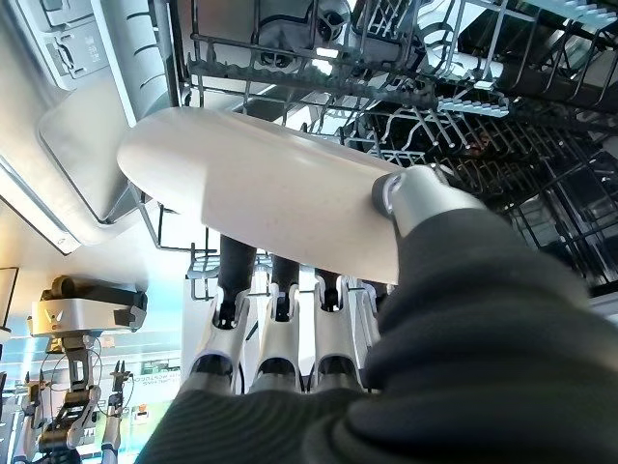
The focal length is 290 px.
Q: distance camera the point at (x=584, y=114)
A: ~0.312 m
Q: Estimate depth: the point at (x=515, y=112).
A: ~0.268 m
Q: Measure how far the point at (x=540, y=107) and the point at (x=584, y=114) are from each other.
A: ~0.075 m
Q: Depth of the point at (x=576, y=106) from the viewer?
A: ~0.301 m
